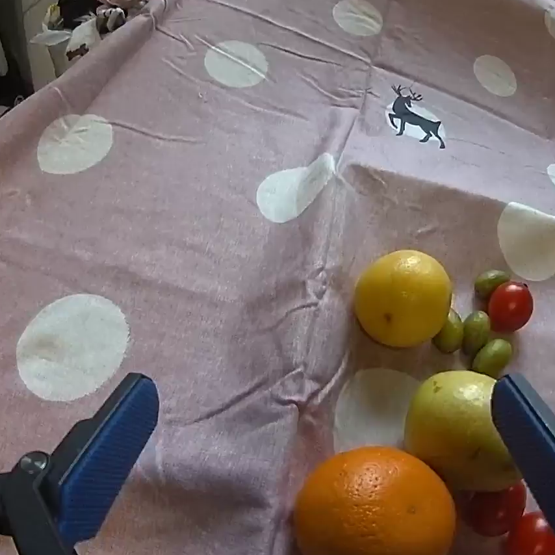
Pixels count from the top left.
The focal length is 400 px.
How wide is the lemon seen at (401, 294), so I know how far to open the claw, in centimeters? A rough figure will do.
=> 5
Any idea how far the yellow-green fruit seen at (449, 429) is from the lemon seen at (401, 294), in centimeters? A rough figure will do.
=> 7
